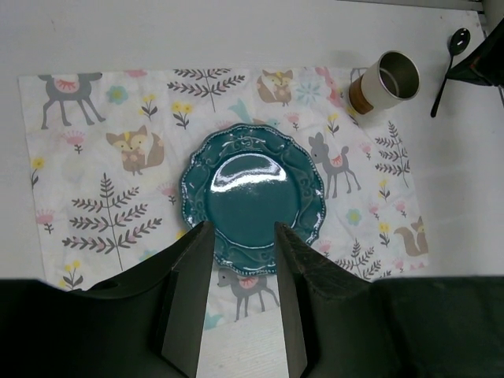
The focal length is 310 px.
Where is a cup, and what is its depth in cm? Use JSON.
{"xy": [396, 90], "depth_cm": 48.2}
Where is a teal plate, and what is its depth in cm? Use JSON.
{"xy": [250, 179], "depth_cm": 42.9}
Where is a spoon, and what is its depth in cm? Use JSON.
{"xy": [459, 41], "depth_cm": 60.3}
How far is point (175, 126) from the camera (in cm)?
41.1
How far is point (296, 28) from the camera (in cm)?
50.1
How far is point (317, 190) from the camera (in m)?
0.44
